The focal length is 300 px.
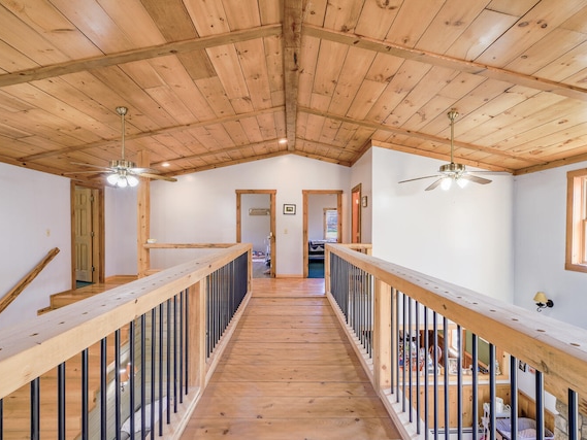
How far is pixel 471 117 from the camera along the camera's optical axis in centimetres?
344

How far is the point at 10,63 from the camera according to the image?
85.4 inches

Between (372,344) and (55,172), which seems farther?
(55,172)

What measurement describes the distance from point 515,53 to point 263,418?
305 cm

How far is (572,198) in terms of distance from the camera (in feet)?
13.3

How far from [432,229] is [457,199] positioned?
658 millimetres

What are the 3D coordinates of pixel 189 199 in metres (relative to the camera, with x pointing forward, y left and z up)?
(6.63, 2.34, 0.46)

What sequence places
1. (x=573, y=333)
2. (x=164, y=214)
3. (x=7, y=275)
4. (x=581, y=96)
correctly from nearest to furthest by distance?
(x=573, y=333), (x=581, y=96), (x=7, y=275), (x=164, y=214)

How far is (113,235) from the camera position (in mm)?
6684

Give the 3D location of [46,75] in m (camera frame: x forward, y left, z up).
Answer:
(2.34, 1.97, 1.15)

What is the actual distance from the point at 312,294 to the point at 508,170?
3879mm

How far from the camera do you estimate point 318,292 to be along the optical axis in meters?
4.83

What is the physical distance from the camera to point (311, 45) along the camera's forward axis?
2559 mm

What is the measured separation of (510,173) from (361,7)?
14.4 feet

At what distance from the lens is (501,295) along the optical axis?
16.5 feet

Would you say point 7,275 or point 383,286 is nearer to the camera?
point 383,286

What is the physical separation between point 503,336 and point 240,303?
10.1 feet

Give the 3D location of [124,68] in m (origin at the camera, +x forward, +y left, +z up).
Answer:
(2.50, 1.43, 1.28)

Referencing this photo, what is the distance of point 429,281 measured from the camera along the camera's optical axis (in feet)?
4.49

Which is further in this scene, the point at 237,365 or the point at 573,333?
the point at 237,365

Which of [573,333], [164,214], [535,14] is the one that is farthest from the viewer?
[164,214]

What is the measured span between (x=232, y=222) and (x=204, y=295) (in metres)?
4.79

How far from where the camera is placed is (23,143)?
3.90 meters
